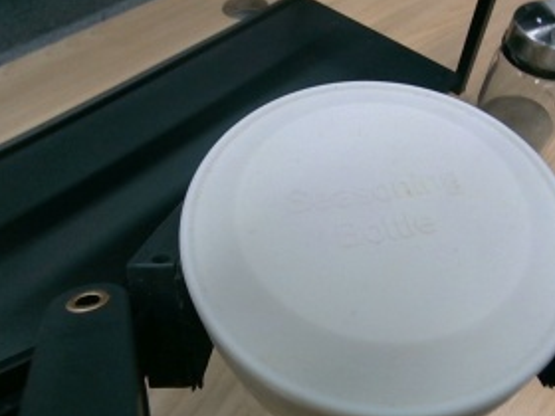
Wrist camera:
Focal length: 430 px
The point at column 2, row 147 is how far from the camera (mm)?

I'd say 323mm.

The point at column 276, row 22 is how far from the camera (mm)?

I'd say 416mm.

The point at column 510, row 109 is how far from the camera (mm)?

I'd say 253mm.

The point at column 548, row 300 is how far from the camera (mm)?

I'd say 63mm.

The point at column 119, row 248 is how far from the camera (mm)?

I'd say 268mm.

The point at column 500, row 335 is how far from the camera (mm)?

I'd say 61mm.

From the point at column 516, row 171, how far is the point at column 500, row 335 (mm)?

Straight line: 34mm.

Quick one: depth of the point at column 516, row 171 (mm)?

78mm.

